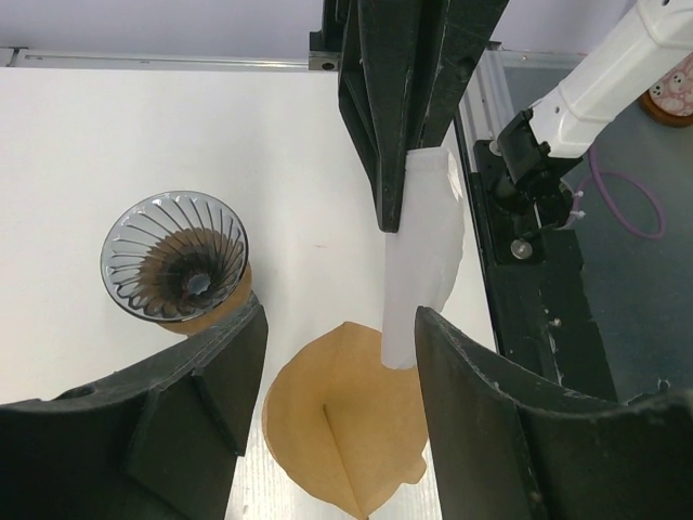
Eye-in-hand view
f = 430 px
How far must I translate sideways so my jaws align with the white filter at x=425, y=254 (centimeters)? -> 3.7 centimeters to the right.
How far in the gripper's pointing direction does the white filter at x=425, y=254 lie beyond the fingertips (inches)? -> 1.6 inches.
